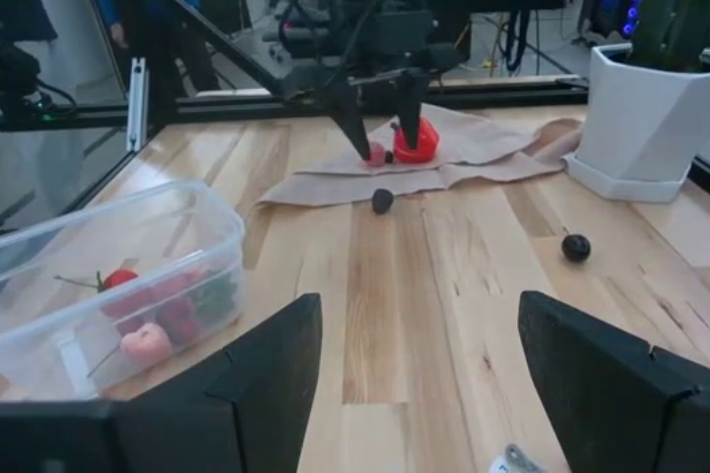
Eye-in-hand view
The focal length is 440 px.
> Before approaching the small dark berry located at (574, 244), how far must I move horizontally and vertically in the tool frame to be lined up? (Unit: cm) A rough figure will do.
right 17 cm / down 9 cm
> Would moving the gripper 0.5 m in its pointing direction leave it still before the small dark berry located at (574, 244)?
no
